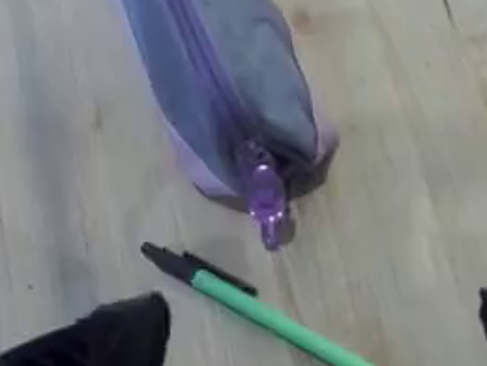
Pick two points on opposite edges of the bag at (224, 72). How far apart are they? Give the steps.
True size ~ 7.0 cm
Edges: (159, 101), (290, 44)
Size in the image = sqrt((290 - 159)**2 + (101 - 44)**2) = 143 px
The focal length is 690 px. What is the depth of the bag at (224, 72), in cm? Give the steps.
Depth = focal length * true size / size in the image = 690 * 7.0 / 143 = 33.8 cm
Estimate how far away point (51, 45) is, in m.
0.400
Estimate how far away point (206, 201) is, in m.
0.372
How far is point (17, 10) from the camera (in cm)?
40.7
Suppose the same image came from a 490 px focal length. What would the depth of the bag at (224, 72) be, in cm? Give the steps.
Depth = focal length * true size / size in the image = 490 * 7.0 / 143 = 24.0 cm
